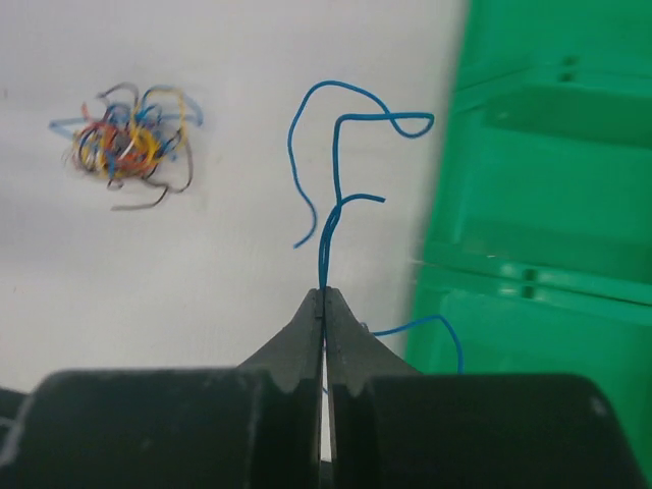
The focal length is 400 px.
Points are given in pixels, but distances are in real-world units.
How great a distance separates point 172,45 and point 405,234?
0.261 meters

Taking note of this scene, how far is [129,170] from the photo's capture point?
12.45 inches

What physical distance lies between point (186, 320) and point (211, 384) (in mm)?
322

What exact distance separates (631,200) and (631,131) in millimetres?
51

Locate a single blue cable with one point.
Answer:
(336, 194)

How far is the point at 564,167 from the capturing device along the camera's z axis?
0.288 meters

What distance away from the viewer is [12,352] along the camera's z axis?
1.175ft

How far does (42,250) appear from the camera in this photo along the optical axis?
1.172 feet

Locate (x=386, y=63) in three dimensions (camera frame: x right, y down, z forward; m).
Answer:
(0.047, -0.149, 0.315)

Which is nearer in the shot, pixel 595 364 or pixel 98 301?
pixel 595 364

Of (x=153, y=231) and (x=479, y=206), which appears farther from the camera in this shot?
(x=153, y=231)

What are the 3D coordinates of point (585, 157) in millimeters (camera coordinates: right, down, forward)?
(187, -67, 286)

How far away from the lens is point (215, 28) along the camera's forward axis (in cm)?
34.0

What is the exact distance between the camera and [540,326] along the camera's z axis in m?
0.286

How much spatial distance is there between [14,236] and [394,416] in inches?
17.45

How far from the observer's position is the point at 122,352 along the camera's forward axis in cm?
34.1

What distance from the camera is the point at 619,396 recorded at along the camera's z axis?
10.84 inches
